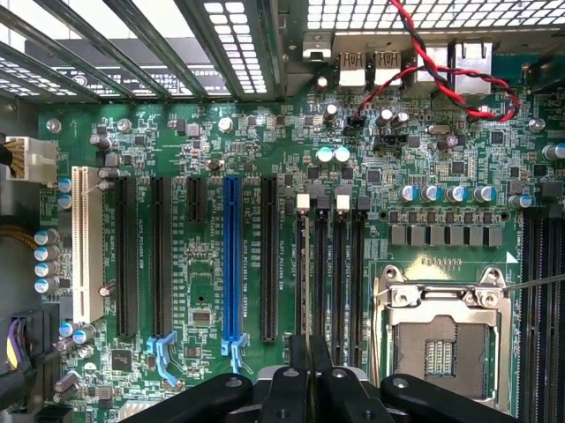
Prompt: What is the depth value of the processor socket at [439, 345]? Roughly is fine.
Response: 19 centimeters.

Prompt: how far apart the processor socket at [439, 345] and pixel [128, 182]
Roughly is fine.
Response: 20 centimeters.

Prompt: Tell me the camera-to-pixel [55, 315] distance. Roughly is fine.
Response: 20 centimeters.

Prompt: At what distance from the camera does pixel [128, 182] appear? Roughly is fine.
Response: 19 centimeters.

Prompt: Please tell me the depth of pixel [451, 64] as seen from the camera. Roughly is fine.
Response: 16 centimeters.

